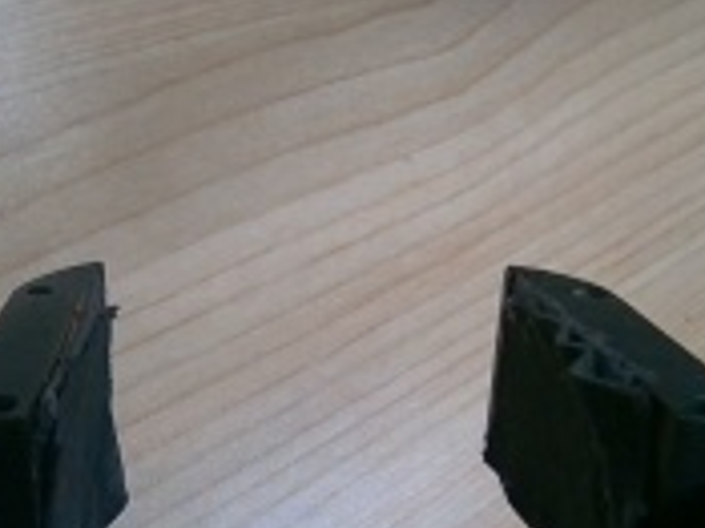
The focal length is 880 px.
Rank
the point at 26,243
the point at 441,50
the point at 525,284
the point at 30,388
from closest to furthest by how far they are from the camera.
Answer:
the point at 30,388, the point at 525,284, the point at 26,243, the point at 441,50

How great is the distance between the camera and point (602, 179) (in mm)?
209

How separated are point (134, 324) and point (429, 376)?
6.3 centimetres

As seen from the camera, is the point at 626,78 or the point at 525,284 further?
the point at 626,78

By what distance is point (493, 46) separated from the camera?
19.1cm

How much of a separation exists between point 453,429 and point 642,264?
0.069m

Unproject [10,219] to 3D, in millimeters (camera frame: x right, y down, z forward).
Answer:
(-51, -7, 126)

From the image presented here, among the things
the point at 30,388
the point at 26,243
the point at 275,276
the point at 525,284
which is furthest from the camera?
the point at 275,276

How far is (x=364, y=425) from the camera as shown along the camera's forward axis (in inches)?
6.46

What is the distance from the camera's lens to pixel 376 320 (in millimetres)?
167

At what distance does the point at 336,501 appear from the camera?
0.522 ft

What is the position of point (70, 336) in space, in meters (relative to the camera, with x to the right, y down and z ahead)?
(-0.029, 0.007, 0.086)

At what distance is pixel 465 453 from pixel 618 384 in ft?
0.321

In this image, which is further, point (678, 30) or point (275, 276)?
point (678, 30)

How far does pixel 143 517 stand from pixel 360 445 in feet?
0.148

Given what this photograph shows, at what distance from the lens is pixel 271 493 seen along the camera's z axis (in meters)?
0.151

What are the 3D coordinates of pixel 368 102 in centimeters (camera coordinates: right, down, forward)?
(0.2, -3.0, 17.0)

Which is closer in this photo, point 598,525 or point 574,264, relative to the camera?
point 598,525

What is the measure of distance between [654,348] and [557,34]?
0.420 feet

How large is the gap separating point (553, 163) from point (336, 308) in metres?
0.066

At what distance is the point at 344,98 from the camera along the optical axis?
16.6cm

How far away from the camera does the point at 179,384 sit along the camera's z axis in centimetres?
14.1

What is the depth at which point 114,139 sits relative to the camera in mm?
137
